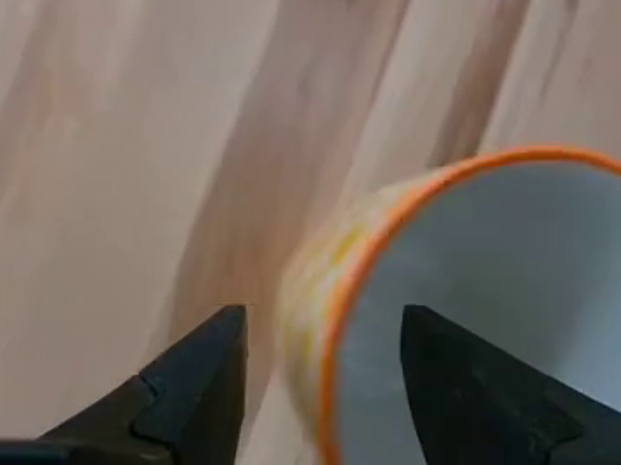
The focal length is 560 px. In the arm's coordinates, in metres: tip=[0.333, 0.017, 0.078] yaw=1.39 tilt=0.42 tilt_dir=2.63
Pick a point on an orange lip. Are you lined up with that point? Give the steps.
Orange lip: at (437, 188)
Spot straight below the gripper: (333, 332)
Error right in the image ≈ 0.015 m
Error up in the image ≈ 0.026 m
Image right, in the arm's axes = (cos(yaw), sin(yaw)) = (cos(1.39), sin(1.39)) = (0.180, 0.984)
Image up, in the arm's axes = (-sin(yaw), cos(yaw)) = (-0.984, 0.180)
Move = error right · image right + error up · image up = 0.015 · (0.180, 0.984) + 0.026 · (-0.984, 0.180) = (-0.023, 0.019) m
Goal = tip + move = (0.333, 0.017) + (-0.023, 0.019) = (0.310, 0.036) m
Length of the move = √((-0.023)² + 0.019²) = 0.030 m
Lined up (within 0.02 m)? 0.030 ≥ 0.02, so no
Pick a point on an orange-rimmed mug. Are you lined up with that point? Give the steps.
Orange-rimmed mug: at (533, 240)
Spot straight below the gripper: (333, 332)
Error right in the image ≈ 0.054 m
Error up in the image ≈ 0.019 m
Image right, in the arm's axes = (cos(yaw), sin(yaw)) = (cos(1.39), sin(1.39)) = (0.180, 0.984)
Image up, in the arm's axes = (-sin(yaw), cos(yaw)) = (-0.984, 0.180)
Move = error right · image right + error up · image up = 0.054 · (0.180, 0.984) + 0.019 · (-0.984, 0.180) = (-0.009, 0.057) m
Goal = tip + move = (0.333, 0.017) + (-0.009, 0.057) = (0.324, 0.074) m
Length of the move = √((-0.009)² + 0.057²) = 0.058 m
Lined up (within 0.02 m)? 0.058 ≥ 0.02, so no
